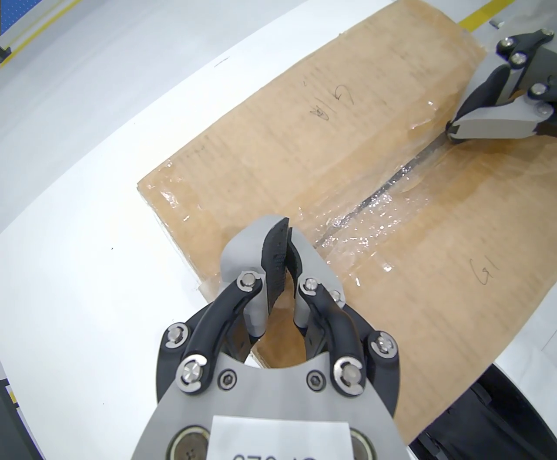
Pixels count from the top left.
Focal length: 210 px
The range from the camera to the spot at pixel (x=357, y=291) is 12.9 centimetres.
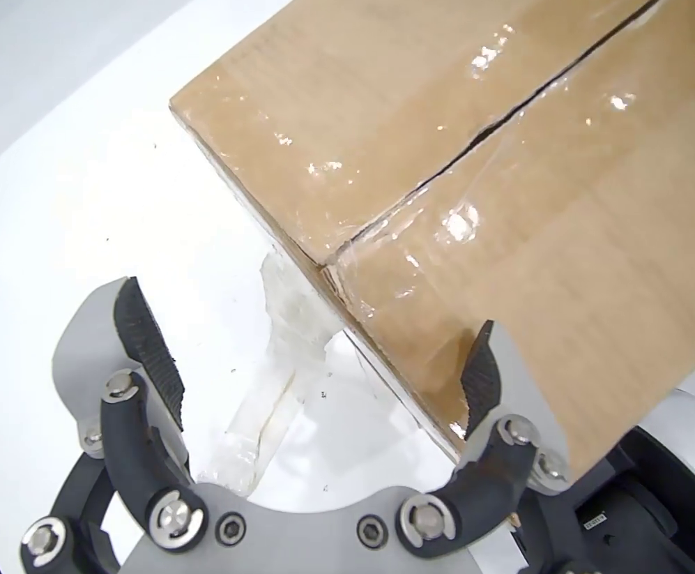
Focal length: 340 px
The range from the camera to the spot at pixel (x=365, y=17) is 16.4 centimetres.
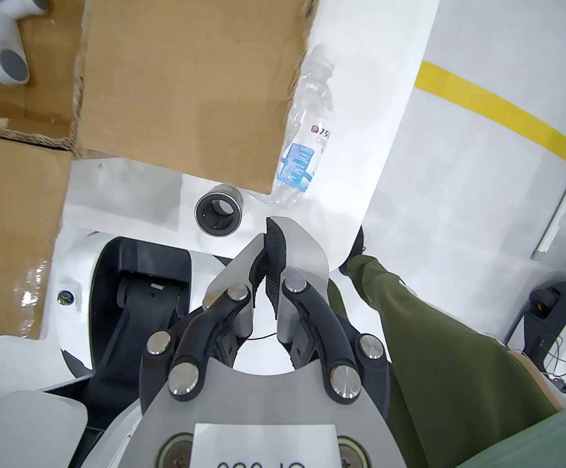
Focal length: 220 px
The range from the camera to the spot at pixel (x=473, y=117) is 90.4 centimetres.
